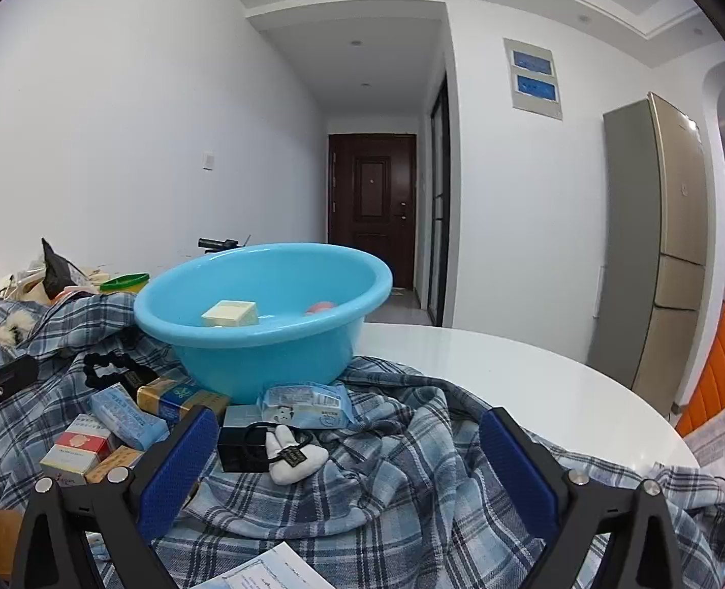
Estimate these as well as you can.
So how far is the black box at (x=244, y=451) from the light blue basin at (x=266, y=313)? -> Around 30.2 cm
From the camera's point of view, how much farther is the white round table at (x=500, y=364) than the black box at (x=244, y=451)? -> Around 22.9 cm
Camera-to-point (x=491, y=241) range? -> Around 153.3 cm
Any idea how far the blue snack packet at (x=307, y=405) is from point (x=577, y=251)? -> Around 180.4 cm
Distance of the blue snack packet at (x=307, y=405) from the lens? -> Around 24.3 cm
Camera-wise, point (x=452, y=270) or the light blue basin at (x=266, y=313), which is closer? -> The light blue basin at (x=266, y=313)
